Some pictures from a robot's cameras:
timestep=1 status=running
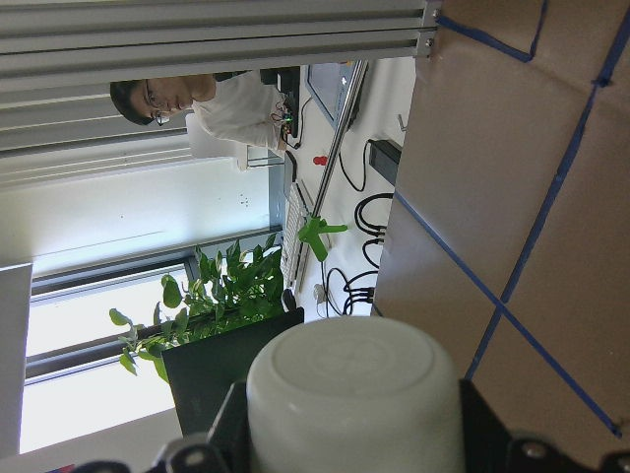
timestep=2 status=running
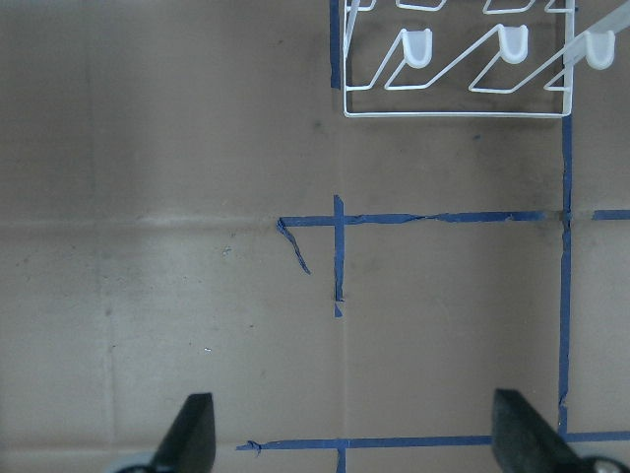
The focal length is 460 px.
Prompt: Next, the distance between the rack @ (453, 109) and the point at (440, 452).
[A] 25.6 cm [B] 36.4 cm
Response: B

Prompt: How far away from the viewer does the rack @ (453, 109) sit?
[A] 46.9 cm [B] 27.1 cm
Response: A

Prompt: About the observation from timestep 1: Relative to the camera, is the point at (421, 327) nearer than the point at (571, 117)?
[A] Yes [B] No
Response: B

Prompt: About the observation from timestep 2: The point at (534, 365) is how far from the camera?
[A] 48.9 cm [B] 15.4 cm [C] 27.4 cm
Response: A

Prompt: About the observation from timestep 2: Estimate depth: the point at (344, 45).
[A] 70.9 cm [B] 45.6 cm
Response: B

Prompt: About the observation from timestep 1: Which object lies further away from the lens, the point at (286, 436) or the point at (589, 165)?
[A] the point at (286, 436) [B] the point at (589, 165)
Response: B

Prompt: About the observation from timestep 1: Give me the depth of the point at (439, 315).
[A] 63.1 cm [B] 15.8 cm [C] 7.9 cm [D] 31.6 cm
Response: A

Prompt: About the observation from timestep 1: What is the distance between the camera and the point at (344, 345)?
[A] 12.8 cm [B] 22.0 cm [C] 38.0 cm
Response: A

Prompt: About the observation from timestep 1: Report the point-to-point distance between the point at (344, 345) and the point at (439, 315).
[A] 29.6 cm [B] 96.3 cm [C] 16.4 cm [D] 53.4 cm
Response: D

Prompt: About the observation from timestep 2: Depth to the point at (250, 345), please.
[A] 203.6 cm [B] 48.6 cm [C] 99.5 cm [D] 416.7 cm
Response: B

